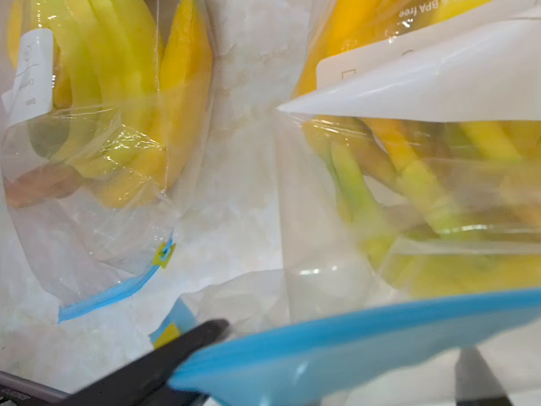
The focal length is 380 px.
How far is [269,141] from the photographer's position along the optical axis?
0.318 metres

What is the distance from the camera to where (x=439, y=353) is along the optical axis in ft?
0.281

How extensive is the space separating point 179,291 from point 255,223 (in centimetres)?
9.9

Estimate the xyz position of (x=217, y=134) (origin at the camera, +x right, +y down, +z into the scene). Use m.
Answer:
(-0.041, -0.056, 0.350)

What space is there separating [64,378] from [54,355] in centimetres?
2.6

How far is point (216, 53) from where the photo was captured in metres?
0.348

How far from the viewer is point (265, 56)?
317 millimetres

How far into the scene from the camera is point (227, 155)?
345 millimetres

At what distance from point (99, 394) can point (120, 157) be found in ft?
0.725

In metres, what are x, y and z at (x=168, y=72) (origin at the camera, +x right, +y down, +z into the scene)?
(-0.075, -0.096, 0.325)

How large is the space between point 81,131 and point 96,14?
0.081m

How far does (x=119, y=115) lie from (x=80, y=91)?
0.041 metres

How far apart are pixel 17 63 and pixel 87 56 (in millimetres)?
66

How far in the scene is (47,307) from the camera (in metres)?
0.502

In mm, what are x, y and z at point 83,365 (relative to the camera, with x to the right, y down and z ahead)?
(-169, 143, 465)

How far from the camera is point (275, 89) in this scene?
31.3 centimetres

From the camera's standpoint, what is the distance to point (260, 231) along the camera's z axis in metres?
0.327

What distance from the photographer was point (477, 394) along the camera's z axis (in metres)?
0.072
